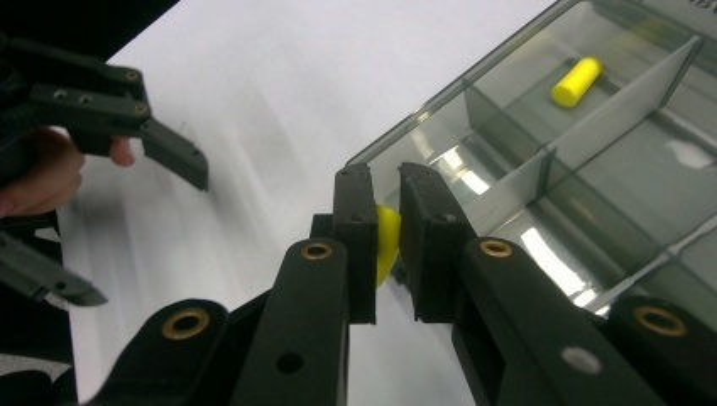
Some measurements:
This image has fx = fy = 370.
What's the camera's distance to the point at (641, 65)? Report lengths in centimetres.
15.8 centimetres, roughly.

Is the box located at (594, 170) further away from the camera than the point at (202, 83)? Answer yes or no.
No

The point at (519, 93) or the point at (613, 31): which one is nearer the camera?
The nearer one is the point at (613, 31).

